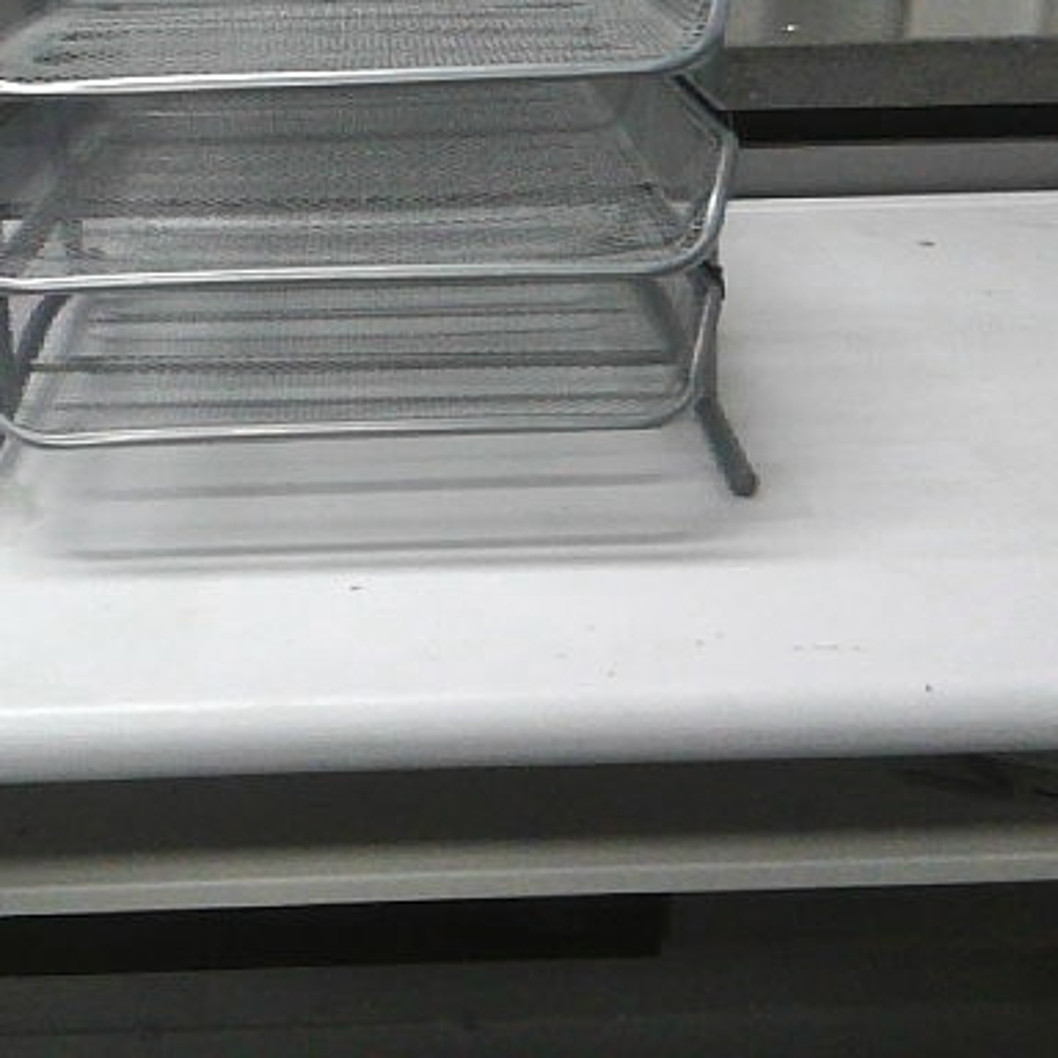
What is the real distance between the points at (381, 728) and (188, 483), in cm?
16.2
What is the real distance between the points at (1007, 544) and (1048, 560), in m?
0.016
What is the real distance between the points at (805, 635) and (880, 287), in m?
0.325
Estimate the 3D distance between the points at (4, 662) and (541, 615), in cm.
16.7
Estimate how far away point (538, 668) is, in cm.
40.5
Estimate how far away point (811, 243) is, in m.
0.758
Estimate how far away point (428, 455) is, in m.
0.534
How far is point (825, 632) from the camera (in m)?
0.420
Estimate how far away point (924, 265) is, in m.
0.723
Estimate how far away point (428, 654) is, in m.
0.414
